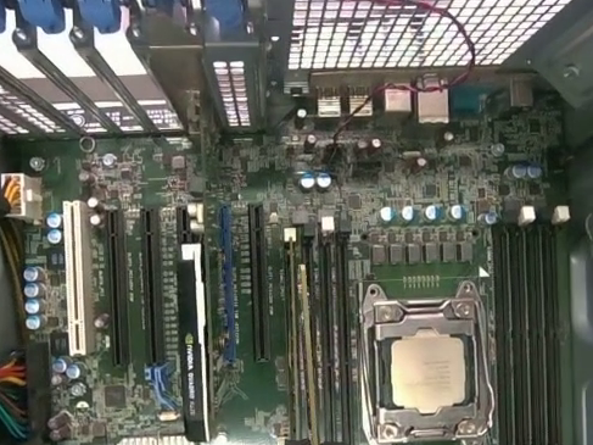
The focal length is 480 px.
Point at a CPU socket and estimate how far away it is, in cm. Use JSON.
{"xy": [426, 389], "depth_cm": 28.0}
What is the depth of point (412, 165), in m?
0.285
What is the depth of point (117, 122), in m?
0.257
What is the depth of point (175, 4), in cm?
16.6
